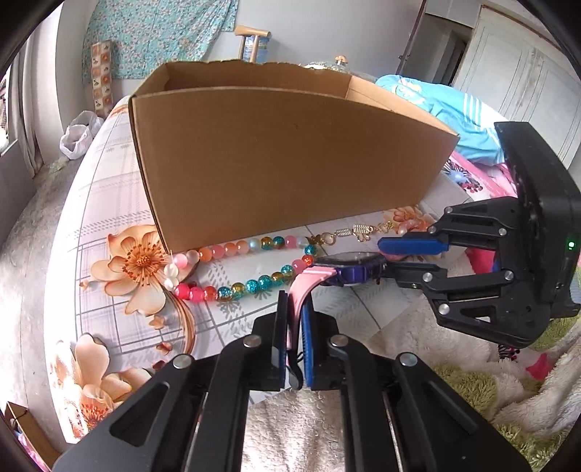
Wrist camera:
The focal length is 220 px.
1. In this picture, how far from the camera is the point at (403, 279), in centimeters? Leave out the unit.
14.6
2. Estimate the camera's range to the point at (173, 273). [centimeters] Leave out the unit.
12.7
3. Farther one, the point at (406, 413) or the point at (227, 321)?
point at (227, 321)
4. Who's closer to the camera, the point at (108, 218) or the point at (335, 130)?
point at (335, 130)
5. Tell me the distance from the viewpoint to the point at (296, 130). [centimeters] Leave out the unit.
10.5
